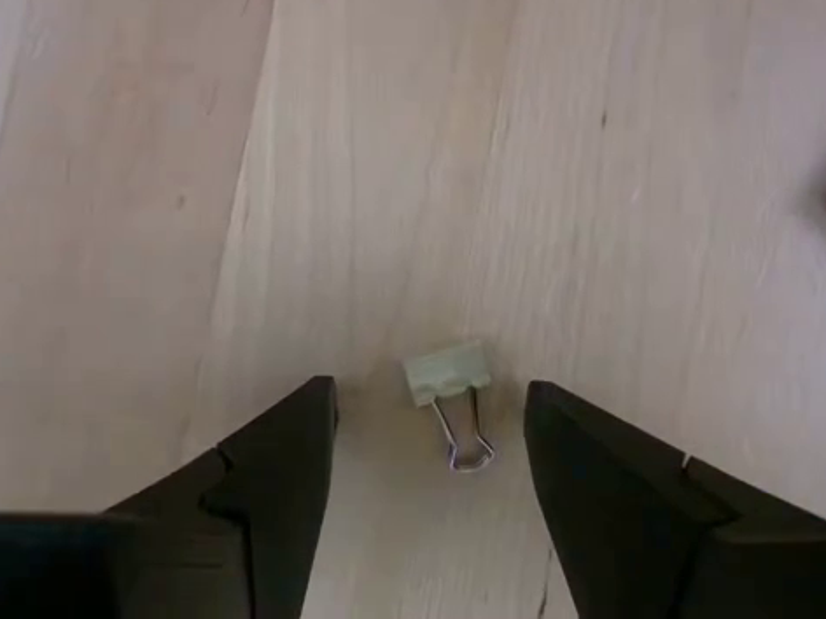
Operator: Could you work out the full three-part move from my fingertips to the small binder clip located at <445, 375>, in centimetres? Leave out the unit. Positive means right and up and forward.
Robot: [+0.4, +0.9, -0.4]
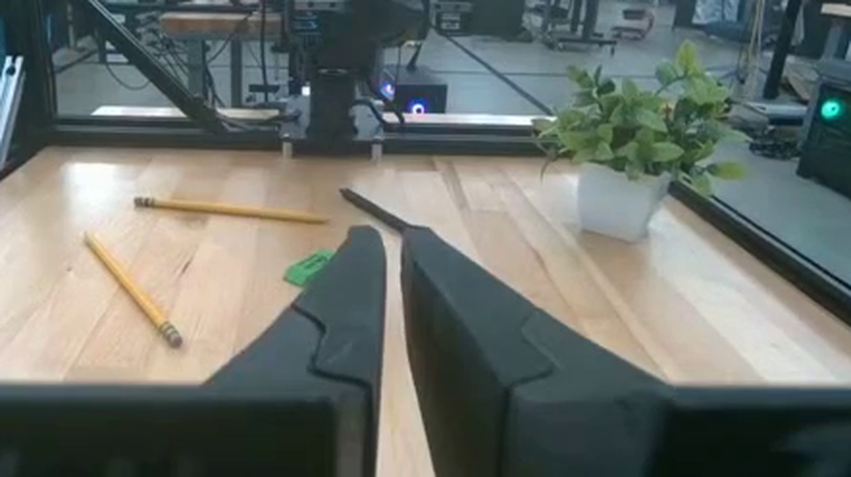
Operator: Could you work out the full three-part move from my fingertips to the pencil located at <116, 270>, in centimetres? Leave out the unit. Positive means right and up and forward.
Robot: [-17.8, -19.3, +31.9]
